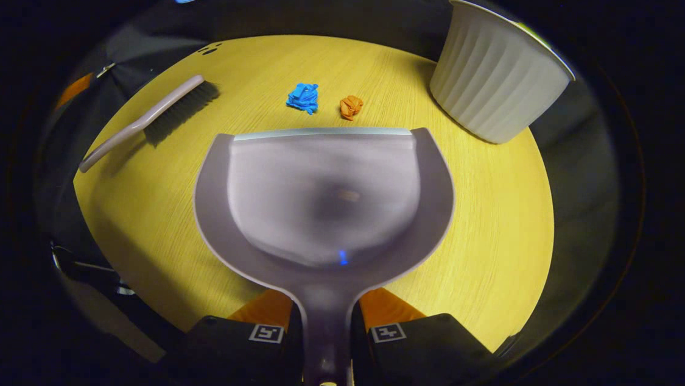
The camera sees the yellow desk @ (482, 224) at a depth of 18.5 cm.
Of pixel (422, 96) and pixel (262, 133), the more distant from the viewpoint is pixel (422, 96).
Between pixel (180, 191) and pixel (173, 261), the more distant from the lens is pixel (180, 191).
